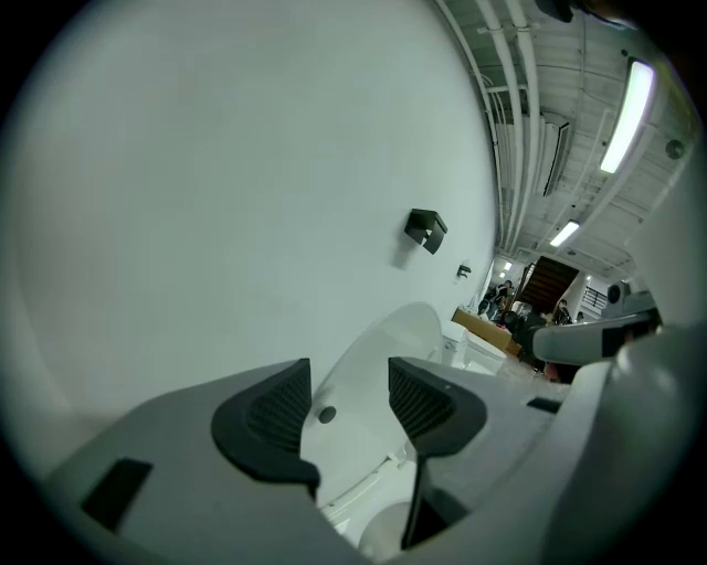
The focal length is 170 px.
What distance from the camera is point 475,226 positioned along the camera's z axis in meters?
1.382

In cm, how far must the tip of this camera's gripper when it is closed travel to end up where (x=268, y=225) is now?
31.5

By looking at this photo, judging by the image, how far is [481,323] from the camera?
176.4 centimetres

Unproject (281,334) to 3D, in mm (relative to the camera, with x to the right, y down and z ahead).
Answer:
(-193, 146, 419)

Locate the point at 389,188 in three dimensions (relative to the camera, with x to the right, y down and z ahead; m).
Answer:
(0.118, -0.296, 0.485)

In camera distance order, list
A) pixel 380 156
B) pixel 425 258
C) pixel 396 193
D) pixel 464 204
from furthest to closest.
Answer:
1. pixel 464 204
2. pixel 425 258
3. pixel 396 193
4. pixel 380 156

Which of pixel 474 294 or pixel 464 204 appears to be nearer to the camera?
pixel 464 204

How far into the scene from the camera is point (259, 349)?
0.388 meters

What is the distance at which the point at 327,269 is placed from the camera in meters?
0.447

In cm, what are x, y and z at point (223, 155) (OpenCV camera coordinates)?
(-22.5, -22.1, 20.5)

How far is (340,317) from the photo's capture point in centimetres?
55.1

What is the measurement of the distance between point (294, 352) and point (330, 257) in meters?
0.307

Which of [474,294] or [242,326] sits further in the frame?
[474,294]

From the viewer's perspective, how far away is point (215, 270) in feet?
0.884

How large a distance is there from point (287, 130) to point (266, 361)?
1.858ft

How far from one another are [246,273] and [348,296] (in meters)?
0.312

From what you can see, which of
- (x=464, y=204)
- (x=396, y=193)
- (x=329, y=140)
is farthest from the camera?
(x=464, y=204)

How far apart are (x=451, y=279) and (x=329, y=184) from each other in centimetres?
131.7

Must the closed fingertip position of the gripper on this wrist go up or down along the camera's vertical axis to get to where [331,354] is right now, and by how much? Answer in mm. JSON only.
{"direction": "down", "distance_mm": 225}

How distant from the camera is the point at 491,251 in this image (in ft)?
9.642

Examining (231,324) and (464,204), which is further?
(464,204)

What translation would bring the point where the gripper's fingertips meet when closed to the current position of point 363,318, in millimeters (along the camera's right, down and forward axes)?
(37, 93, 530)

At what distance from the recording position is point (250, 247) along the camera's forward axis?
0.301 meters

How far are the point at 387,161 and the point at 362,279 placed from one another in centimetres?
38.5

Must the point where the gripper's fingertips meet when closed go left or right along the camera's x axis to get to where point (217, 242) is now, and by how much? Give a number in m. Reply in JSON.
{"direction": "left", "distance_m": 0.258}

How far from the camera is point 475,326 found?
180.1cm

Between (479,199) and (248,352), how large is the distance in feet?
6.478
